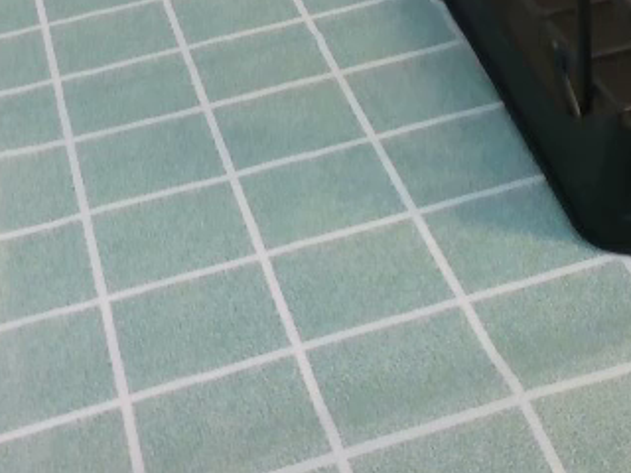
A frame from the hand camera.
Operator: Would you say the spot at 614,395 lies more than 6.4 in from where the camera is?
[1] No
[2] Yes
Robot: 2
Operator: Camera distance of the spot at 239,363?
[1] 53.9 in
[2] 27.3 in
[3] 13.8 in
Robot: 3
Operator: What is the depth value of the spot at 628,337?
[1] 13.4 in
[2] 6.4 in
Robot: 1
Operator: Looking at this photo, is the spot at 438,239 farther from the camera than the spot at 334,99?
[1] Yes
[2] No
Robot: 2
